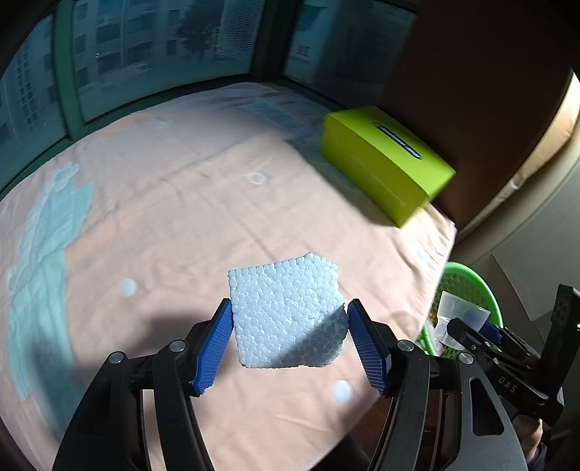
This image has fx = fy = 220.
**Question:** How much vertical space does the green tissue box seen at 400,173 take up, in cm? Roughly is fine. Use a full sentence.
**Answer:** The green tissue box seen at 400,173 rises 10 centimeters from the table.

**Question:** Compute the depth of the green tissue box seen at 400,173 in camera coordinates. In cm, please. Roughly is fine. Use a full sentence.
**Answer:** The camera is separated from the green tissue box seen at 400,173 by 27 centimeters.

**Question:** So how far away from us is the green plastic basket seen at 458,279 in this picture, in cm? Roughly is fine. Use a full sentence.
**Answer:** The depth at the green plastic basket seen at 458,279 is 40 centimeters.

